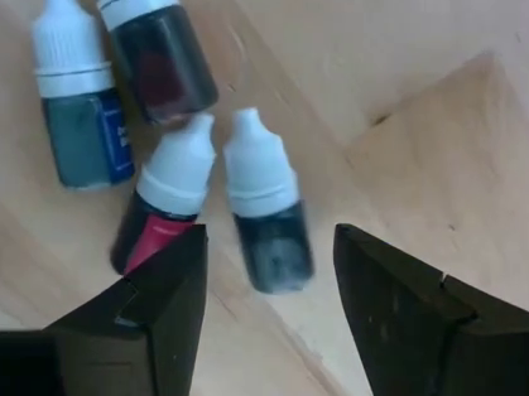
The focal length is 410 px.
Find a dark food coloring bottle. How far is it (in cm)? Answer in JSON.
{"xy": [154, 39], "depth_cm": 8.9}
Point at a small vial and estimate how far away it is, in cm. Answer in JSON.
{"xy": [263, 180], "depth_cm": 10.1}
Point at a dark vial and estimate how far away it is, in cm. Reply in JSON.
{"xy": [277, 252], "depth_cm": 10.6}
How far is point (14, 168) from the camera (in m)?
0.118
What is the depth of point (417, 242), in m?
0.120
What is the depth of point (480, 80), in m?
0.102
